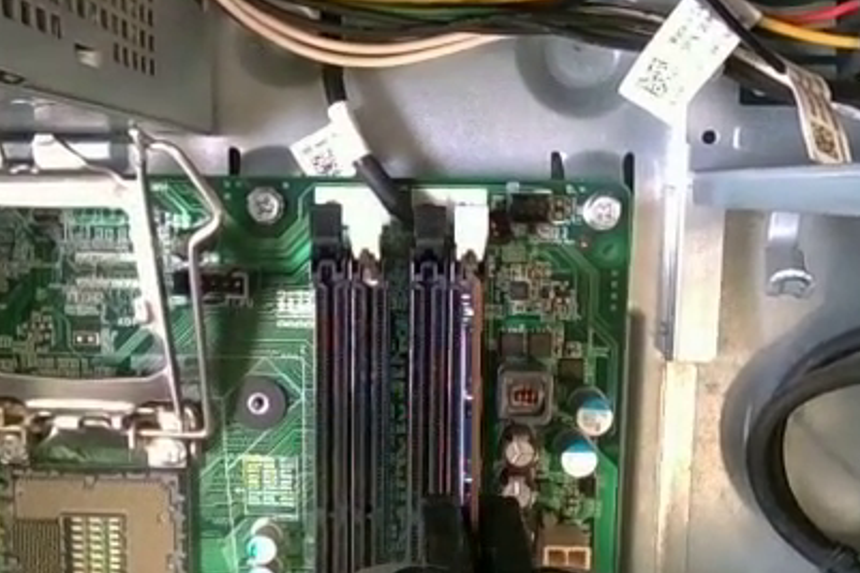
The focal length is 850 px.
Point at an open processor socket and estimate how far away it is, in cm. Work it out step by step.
Position in the image: (101, 541)
Edge pixels: (13, 560), (179, 560)
Span in the image = 179 - 13 = 166 px
True span: about 3.7 cm
Distance from the camera = focal length * true span / span in the image = 850 * 3.7 / 166 = 18.9 cm
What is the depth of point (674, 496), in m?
0.201
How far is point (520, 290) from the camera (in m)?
0.182
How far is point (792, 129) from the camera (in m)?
0.182
